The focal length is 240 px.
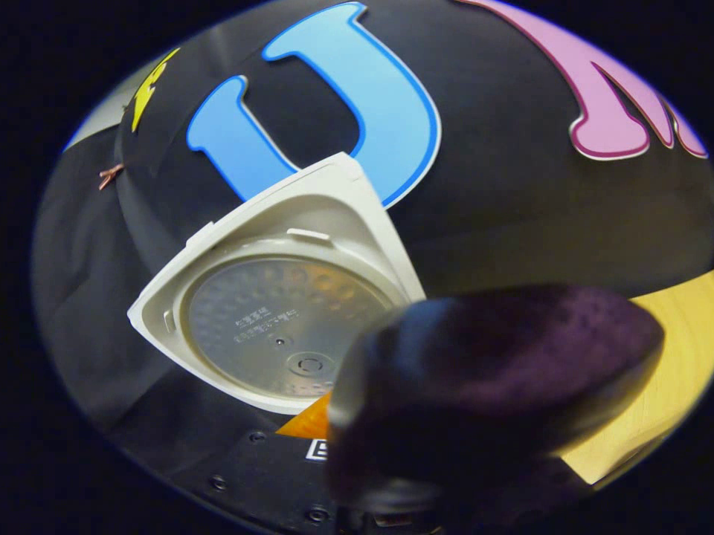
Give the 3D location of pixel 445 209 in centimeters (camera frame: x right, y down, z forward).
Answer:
(9.3, -7.1, 23.2)

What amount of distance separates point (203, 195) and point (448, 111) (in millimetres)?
356

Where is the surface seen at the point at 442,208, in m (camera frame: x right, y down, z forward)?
(0.090, -0.072, 0.233)

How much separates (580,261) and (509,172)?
0.193 metres

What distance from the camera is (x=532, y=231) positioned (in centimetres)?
21.5

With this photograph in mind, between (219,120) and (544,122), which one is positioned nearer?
(544,122)

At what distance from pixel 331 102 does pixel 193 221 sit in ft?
1.086

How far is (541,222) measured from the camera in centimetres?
20.2

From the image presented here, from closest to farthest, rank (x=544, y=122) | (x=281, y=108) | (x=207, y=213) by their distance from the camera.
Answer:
(x=544, y=122) < (x=281, y=108) < (x=207, y=213)

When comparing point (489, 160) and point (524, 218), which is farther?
point (524, 218)

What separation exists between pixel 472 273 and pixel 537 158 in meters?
0.196

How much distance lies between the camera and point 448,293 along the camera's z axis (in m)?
0.350

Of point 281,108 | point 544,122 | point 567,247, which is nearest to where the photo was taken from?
point 544,122

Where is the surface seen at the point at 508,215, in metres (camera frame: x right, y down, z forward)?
(0.161, -0.065, 0.213)

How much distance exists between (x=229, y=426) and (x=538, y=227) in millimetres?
786

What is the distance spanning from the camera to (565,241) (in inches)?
8.10

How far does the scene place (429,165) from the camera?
7.75 inches

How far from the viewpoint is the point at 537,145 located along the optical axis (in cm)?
14.1

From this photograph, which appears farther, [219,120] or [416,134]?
[219,120]

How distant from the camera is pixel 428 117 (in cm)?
16.0

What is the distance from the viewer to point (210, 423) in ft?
1.260

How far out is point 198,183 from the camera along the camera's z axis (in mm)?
286

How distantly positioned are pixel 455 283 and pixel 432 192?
6.66 inches
